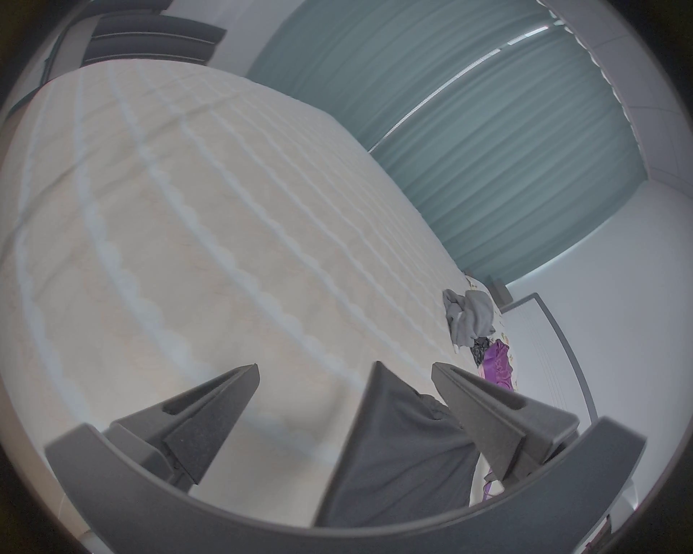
[request] Tell me how far it is between the point at (260, 188) and the point at (490, 284). Answer in centimetres.
[reply] 191.1
[request] Which would the camera see as farther away: the point at (260, 188) or the point at (490, 284)?
[reply] point at (490, 284)
[request] Is the point at (174, 251) less than 5 cm away from where the picture was taken? Return a boolean.
[reply] False
[request] Please report the distance between the lens and the point at (325, 394). Answer in centimetres.
[reply] 14.7
[request] What's the depth of the point at (456, 239) in this frame, in centimetres?
[reply] 140.7
[request] How far does the point at (244, 133) lie from the point of view of this shot, in centimetres?
[reply] 24.8
[request] Camera distance of the point at (414, 113), in centimetres?
[reply] 102.3
